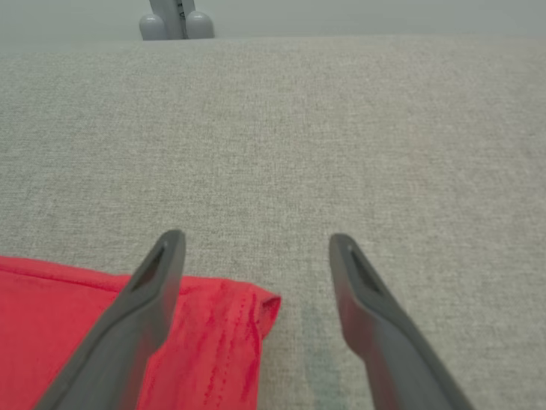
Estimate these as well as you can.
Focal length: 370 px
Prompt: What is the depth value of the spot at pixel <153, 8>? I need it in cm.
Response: around 53.3 centimeters

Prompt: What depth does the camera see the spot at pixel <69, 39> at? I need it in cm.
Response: around 56.3 centimeters

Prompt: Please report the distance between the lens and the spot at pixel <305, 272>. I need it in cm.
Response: around 15.4 centimeters

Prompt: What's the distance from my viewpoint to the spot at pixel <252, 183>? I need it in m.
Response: around 0.183 meters

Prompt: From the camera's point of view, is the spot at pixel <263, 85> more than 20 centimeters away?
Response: yes

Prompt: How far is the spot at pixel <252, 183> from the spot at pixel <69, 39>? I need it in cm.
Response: around 54.6 centimeters

